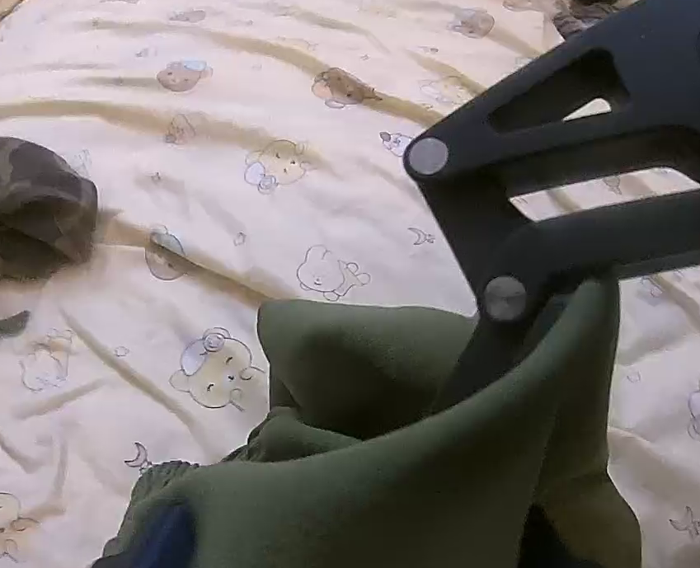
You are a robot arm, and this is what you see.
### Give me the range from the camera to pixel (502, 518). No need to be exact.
8 cm.

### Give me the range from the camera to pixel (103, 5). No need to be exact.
62 cm.

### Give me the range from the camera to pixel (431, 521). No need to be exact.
8 cm.

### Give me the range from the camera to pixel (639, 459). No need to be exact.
27 cm.

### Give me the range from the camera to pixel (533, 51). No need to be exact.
52 cm.

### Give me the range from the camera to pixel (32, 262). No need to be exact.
35 cm.

